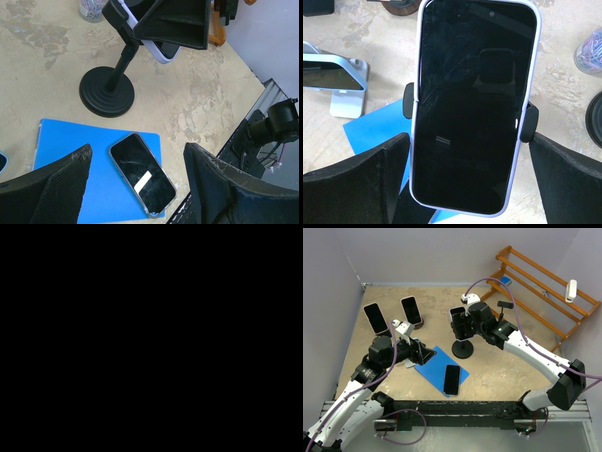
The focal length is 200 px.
**Question:** Compute the depth of the phone at 475,93 in camera coordinates. [cm]
**Answer:** The phone at 475,93 appears at a camera distance of 13.1 cm.

**Question:** Of the spot at pixel 568,169 and the spot at pixel 374,131, which one is farther from the camera?
**Answer:** Of the two, the spot at pixel 374,131 and the spot at pixel 568,169, the farther is the spot at pixel 374,131.

**Question:** Kindly provide the distance between the phone at 475,93 and the spot at pixel 452,206. [cm]
**Answer:** The actual distance between the phone at 475,93 and the spot at pixel 452,206 is close to 8.6 cm.

**Question:** What depth does the camera see the spot at pixel 316,144 at, in cm?
**Answer:** The spot at pixel 316,144 sits 41.9 cm from the camera.

**Question:** please estimate depth for the spot at pixel 399,51
[cm]
**Answer:** The range from the camera to the spot at pixel 399,51 is 39.2 cm.

**Question:** Looking at this photo, would you say the spot at pixel 452,206 is nearer to the camera than the spot at pixel 332,108? (Y/N)
**Answer:** Y

**Question:** Check: the spot at pixel 515,180 nearer than 20 cm to camera? (Y/N)
**Answer:** N

